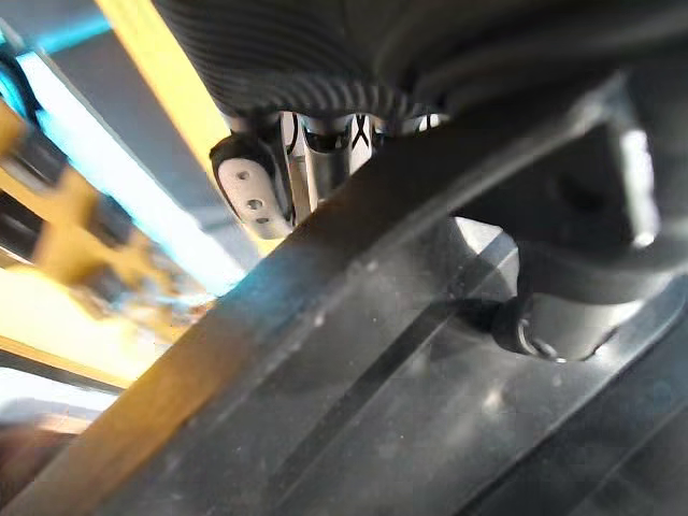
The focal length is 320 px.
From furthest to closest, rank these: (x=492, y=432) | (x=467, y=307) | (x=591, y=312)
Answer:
(x=492, y=432) > (x=467, y=307) > (x=591, y=312)

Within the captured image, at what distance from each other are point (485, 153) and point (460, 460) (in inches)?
4.98

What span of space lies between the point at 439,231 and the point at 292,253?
0.104 ft

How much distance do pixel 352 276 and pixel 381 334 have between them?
0.029 metres

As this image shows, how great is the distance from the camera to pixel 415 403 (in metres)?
0.101

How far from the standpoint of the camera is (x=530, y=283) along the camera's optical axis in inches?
2.72

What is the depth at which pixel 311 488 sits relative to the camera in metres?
0.093

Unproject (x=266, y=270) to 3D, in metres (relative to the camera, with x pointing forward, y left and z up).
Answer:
(0.070, 0.019, 0.000)

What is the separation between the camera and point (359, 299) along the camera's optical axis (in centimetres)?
6.2

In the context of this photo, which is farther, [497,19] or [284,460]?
[284,460]

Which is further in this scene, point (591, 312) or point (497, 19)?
point (591, 312)

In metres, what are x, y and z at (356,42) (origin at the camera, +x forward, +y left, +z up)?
(0.053, -0.001, 0.037)

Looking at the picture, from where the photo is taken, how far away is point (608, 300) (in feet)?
0.202

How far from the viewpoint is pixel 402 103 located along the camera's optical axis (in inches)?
2.69

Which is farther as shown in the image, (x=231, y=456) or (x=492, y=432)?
(x=492, y=432)

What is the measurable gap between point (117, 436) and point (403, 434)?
7.8cm

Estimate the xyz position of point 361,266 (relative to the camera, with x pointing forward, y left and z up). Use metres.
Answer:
(0.054, -0.002, 0.000)

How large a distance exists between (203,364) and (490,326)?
3.11 inches

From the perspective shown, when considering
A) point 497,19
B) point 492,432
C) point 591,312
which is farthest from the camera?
point 492,432

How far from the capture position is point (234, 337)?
63mm

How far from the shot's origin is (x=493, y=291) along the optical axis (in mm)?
91

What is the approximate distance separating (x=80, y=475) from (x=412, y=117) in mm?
102

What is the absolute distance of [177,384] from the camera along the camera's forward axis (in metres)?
0.062
